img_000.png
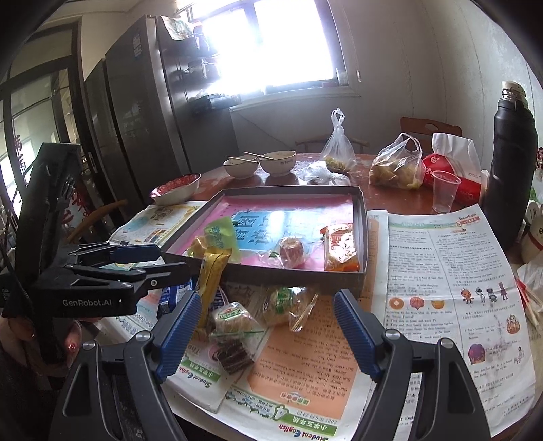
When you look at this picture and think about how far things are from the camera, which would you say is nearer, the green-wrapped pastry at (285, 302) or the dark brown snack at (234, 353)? the dark brown snack
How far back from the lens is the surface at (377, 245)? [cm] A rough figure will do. approximately 28 cm
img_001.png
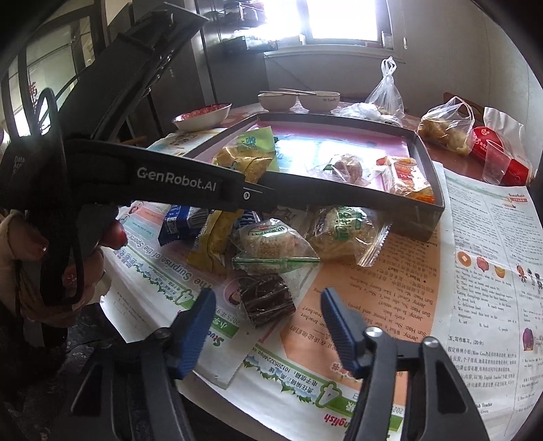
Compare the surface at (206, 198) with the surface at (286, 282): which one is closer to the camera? the surface at (206, 198)
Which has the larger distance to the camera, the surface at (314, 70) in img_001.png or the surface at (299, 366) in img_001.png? the surface at (314, 70) in img_001.png
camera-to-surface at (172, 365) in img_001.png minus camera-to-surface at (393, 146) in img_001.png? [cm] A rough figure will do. approximately -20 cm
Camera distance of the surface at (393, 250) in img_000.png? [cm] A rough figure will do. approximately 27 cm
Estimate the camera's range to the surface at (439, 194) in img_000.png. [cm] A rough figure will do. approximately 31 cm
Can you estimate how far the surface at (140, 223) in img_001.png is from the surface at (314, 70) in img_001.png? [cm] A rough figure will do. approximately 140 cm
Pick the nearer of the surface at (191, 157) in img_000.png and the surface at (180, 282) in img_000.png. the surface at (180, 282) in img_000.png
